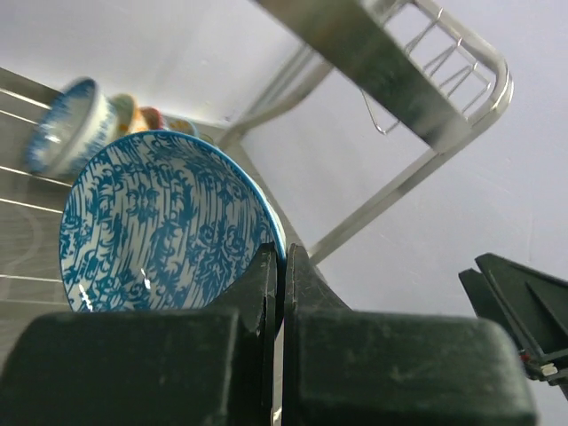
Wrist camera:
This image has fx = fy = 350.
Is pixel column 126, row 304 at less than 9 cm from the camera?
No.
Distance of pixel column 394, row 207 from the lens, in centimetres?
67.8 cm, roughly.
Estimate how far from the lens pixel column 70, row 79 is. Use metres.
It's 0.542 m away.
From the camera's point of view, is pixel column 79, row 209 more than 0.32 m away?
No.
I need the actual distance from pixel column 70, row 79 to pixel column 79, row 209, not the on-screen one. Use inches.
~19.4 in
